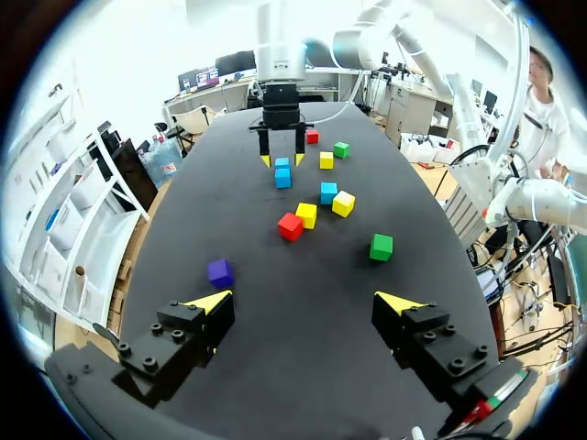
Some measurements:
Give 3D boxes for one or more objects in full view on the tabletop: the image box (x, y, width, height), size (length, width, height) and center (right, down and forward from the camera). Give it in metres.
1. purple cube: [208, 258, 26, 31]; [0.034, 0.034, 0.030]; [-0.108, 0.083, 0.271] m
2. green cube: [370, 234, 23, 27]; [0.033, 0.032, 0.029]; [0.134, 0.045, 0.279] m
3. red cube: [278, 213, 26, 29]; [0.033, 0.032, 0.029]; [-0.003, 0.016, 0.317] m
4. yellow cube: [295, 203, 22, 26]; [0.033, 0.031, 0.029]; [0.022, -0.004, 0.332] m
5. yellow cube: [332, 191, 23, 26]; [0.034, 0.033, 0.030]; [0.091, -0.025, 0.342] m
6. blue cube: [320, 182, 18, 22]; [0.029, 0.027, 0.029]; [0.068, -0.046, 0.362] m

